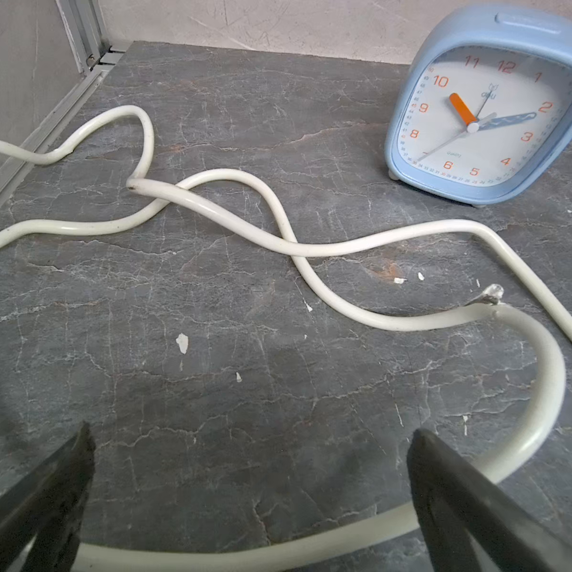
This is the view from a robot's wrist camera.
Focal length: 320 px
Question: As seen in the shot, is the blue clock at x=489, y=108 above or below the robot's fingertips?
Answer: above

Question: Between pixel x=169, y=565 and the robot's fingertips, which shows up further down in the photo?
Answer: pixel x=169, y=565

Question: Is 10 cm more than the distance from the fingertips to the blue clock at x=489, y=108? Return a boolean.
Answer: false

